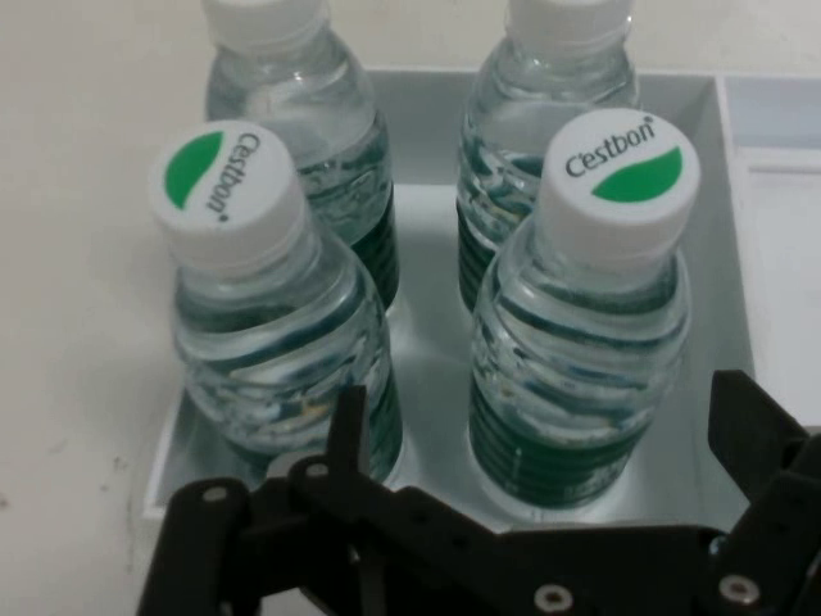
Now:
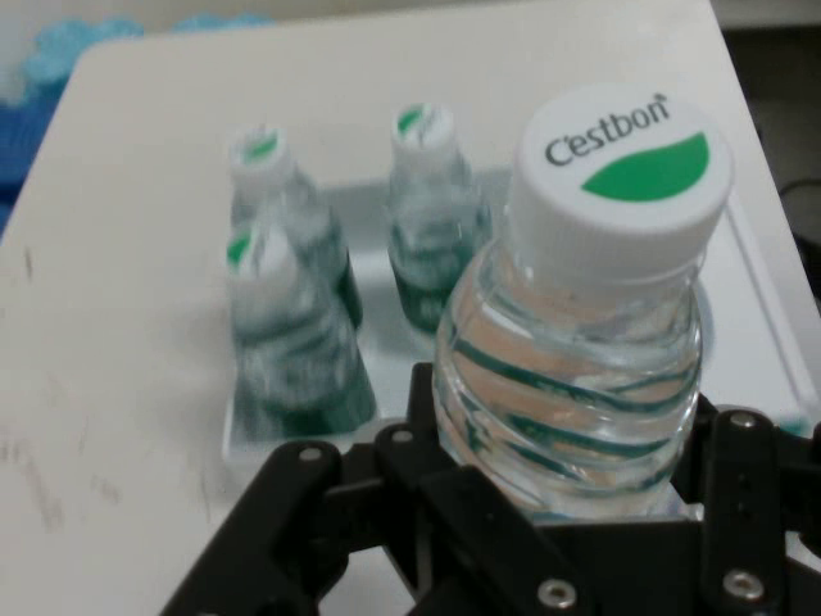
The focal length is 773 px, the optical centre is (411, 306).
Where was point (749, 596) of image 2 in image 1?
on the gripper
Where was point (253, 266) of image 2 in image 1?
[216, 204]
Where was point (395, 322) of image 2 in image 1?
[442, 292]
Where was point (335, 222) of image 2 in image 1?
[380, 132]
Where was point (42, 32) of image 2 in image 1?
out of view
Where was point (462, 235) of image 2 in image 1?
hidden
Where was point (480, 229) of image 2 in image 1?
hidden
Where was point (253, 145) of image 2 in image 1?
out of view
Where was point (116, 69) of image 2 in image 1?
out of view
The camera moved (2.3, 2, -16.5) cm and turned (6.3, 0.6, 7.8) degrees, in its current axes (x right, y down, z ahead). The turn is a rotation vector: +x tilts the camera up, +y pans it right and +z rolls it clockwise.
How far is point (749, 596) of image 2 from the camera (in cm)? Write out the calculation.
In image 1: it moves with the camera, so can't triangulate
Estimated depth ≈ 9.3 cm
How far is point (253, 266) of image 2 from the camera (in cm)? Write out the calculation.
In image 1: (216, 204)
Lens distortion: small
With the camera's turn undone = (216, 204) rotated by (-6.3, -0.6, -7.8) degrees = (202, 317)
Disparity in x = 202 - 253 = -51 px
Pixels from centre = 202 - 411 = -209 px
Depth = (focal length * move right - pixels from centre * move ahead) / disparity = (773 * 2.3 - (-209) * (-16.5)) / (-51) = (1777.9 - 3448.5) / (-51) = -1670.6 / (-51) = 32.8 cm
